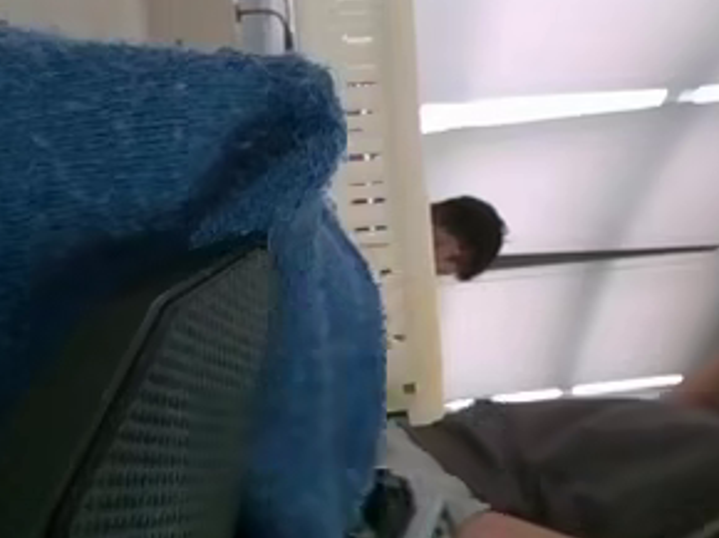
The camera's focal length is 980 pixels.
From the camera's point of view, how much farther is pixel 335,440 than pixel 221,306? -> 3.2cm.
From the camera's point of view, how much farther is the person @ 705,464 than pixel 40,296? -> 83.7cm.
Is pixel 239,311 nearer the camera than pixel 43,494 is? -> Nope.
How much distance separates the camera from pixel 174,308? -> 8.1cm.
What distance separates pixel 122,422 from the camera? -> 7.2cm.
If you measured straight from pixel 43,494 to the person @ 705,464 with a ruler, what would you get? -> 95.4cm.
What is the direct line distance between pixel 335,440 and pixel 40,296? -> 4.4cm.
